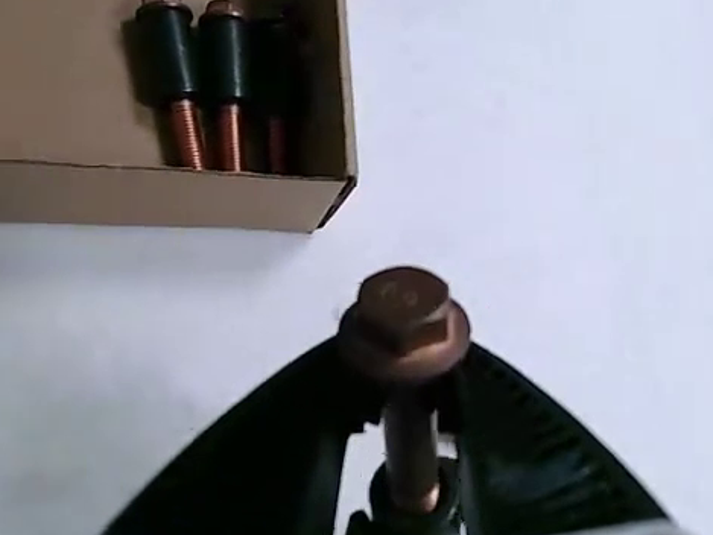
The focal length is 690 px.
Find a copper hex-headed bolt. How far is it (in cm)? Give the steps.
Location: (164, 18)
Edge pixels: (150, 81), (195, 77)
Size in the image = √((195 − 150)² + (81 − 77)²) = 45 px
Actual size ≈ 1.8 cm
Distance = focal length × actual size / size in the image = 690 × 1.8 / 45 = 27.6 cm
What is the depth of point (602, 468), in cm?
9.5
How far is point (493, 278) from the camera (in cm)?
31.2
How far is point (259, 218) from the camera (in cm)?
26.4
